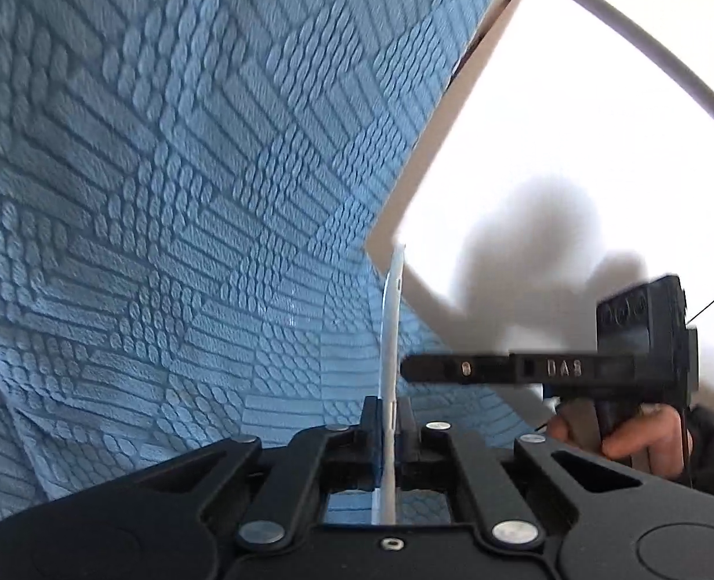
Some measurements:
### So which is further, the spot at pixel (238, 290) or the spot at pixel (366, 536)?
The spot at pixel (238, 290).

### How far is the spot at pixel (134, 211) from me, looking through this camera (m)?
0.234 metres.

### What's the camera depth reading for the spot at pixel (630, 62) (m)?
0.291 metres.

### Is the spot at pixel (564, 524) or is the spot at pixel (445, 35) the farther one from the camera?
The spot at pixel (445, 35).

### In this image, is the spot at pixel (177, 196) over 0.52 metres away from the camera?
No.

### Taking depth into account, what's the distance between the spot at pixel (564, 524) and the spot at pixel (445, 35) (m)?
0.321 metres.

